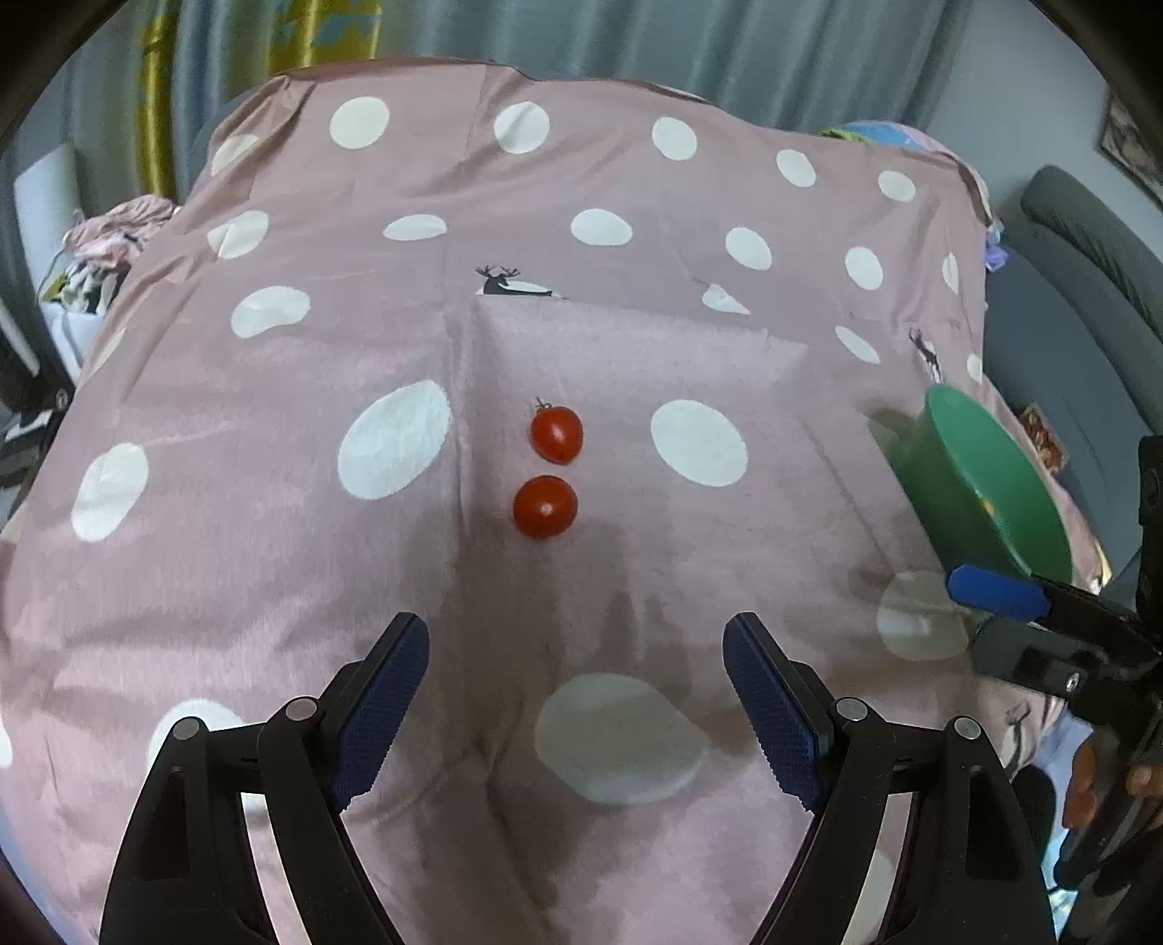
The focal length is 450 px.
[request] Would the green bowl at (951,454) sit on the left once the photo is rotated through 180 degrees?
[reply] yes
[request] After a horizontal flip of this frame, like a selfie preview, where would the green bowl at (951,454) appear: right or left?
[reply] left
